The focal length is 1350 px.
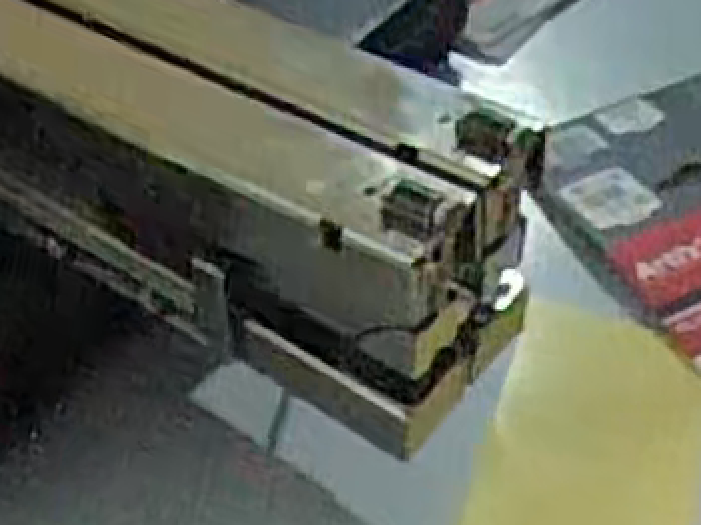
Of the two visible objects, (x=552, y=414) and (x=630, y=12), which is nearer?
(x=552, y=414)

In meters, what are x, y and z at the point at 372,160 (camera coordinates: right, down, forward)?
(0.005, -0.023, 0.297)

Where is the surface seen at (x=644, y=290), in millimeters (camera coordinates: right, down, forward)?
(91, 9, 420)

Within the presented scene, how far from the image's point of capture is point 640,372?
1.313 ft

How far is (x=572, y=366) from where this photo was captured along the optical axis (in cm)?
39.9

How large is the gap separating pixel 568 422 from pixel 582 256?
0.063m

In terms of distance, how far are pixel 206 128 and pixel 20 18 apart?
72 mm

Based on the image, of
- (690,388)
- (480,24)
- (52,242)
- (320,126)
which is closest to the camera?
(320,126)

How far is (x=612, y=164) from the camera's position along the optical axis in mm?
460

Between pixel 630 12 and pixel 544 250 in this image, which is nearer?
pixel 544 250

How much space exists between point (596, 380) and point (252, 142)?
5.79 inches

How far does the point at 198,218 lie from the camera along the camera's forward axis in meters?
0.334

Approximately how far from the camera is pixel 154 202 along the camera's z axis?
1.131 feet

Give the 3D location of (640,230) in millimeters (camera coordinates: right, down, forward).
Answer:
(94, -10, 436)

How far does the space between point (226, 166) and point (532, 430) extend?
13.5 cm

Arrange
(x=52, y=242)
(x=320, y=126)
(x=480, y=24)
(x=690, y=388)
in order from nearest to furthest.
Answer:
1. (x=320, y=126)
2. (x=52, y=242)
3. (x=690, y=388)
4. (x=480, y=24)

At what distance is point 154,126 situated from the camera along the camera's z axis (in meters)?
0.310

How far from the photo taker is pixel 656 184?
1.495ft

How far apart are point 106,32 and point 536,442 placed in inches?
6.43

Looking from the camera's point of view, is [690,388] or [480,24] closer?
[690,388]

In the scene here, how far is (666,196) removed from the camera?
44.6cm

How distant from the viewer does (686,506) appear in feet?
1.217

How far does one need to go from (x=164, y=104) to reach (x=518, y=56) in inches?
8.76
